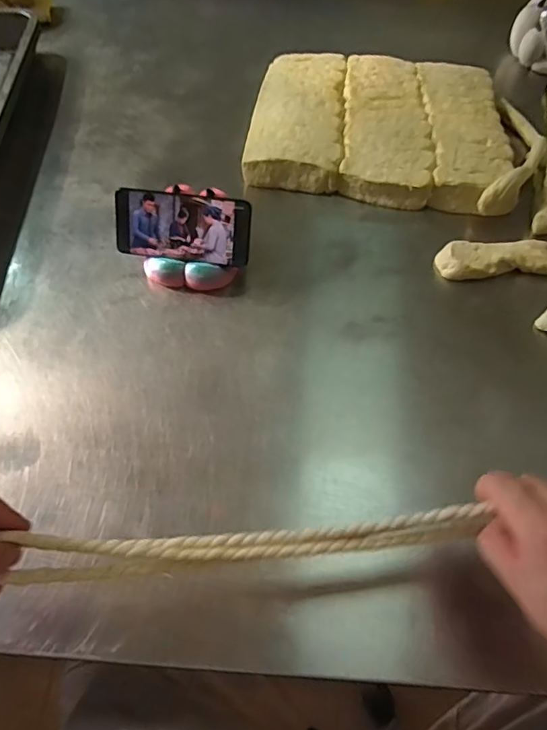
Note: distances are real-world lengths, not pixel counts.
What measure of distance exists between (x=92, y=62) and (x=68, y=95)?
0.094 metres

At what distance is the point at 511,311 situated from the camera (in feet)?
2.020

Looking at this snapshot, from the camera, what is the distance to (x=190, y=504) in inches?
18.98

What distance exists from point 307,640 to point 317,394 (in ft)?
0.758

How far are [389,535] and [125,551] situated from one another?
196 mm

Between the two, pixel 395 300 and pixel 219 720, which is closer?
pixel 219 720

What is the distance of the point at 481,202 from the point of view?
67.0 cm

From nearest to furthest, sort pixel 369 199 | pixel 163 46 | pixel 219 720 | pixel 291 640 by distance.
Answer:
pixel 291 640 < pixel 219 720 < pixel 369 199 < pixel 163 46

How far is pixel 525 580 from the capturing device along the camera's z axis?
1.128 ft

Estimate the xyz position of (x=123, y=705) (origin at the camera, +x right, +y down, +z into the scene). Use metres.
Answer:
(-0.146, 0.331, 0.505)

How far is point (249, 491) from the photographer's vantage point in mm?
489

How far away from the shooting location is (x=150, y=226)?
0.607 m

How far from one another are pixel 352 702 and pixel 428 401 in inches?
24.42

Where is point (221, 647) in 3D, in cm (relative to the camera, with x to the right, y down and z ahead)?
(-4.3, 23.4, 43.3)

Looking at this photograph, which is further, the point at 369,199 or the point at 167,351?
the point at 369,199

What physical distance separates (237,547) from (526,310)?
0.442 m

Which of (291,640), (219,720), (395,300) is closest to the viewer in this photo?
(291,640)

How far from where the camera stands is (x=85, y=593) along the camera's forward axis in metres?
0.441

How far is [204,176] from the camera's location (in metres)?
0.731

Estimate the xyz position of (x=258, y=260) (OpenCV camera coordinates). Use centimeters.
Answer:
(-1.9, -13.2, 65.4)

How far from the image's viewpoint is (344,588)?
1.511 ft

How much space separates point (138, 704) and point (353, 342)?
42.8 cm

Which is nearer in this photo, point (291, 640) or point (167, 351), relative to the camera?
point (291, 640)
